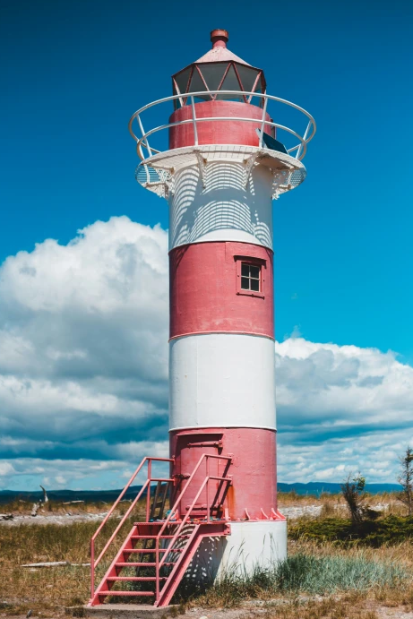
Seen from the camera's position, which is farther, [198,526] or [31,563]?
[31,563]

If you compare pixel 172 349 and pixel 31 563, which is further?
pixel 31 563

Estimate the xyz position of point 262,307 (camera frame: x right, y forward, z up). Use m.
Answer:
(1.25, 17.29, 0.04)

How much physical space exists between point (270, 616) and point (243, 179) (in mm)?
9290

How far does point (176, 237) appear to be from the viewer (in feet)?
58.2

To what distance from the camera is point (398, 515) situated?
2434 cm

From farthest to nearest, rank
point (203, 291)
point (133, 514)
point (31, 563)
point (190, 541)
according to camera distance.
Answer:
point (133, 514), point (31, 563), point (203, 291), point (190, 541)

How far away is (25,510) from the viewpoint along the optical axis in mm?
32857

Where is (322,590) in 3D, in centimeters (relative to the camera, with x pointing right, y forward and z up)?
(223, 1485, -539)

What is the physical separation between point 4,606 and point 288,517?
54.2ft

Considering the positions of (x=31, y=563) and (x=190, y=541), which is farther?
(x=31, y=563)

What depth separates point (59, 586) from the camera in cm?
1670

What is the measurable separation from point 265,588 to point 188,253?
7.17 metres

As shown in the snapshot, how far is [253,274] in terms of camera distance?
1744cm

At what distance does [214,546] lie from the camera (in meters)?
15.5

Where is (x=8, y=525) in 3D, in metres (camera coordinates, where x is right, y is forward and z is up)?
(-7.06, 27.78, -7.70)

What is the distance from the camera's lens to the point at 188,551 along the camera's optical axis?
1496 centimetres

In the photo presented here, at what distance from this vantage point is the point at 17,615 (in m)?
13.5

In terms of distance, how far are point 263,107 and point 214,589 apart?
10605 millimetres

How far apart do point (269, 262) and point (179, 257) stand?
81.3 inches

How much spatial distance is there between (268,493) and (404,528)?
256 inches

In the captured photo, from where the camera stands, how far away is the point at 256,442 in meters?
16.4

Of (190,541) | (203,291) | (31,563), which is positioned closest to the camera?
(190,541)
